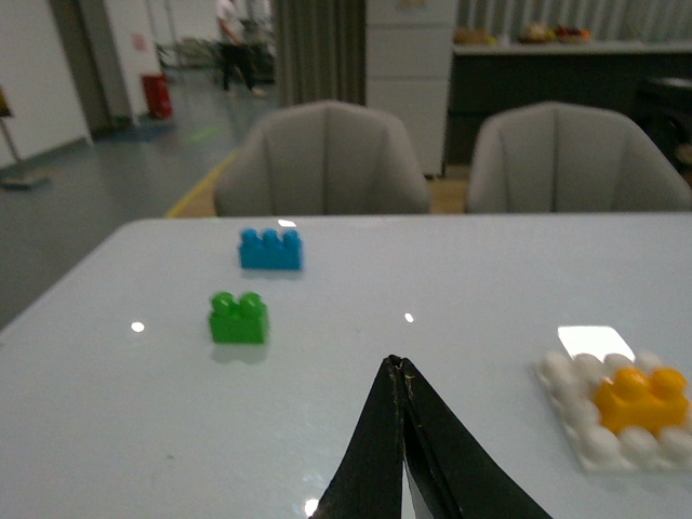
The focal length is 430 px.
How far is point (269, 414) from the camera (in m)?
0.416
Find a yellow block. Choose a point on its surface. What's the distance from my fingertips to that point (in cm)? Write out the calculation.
Where the fingertips would meet: pixel (383, 356), depth ~ 10.2 cm
Yellow block: pixel (643, 399), depth ~ 35.8 cm
Forward = object depth - fingertip depth = 35.8 - 10.2 = 25.6 cm
Right of the fingertips ~ 24.1 cm
Down from the fingertips ~ 9.1 cm
Distance = sqrt(forward**2 + right**2 + down**2) = sqrt(25.6**2 + 24.1**2 + 9.1**2) = 36.3 cm
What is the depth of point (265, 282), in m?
0.632
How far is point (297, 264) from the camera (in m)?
0.651
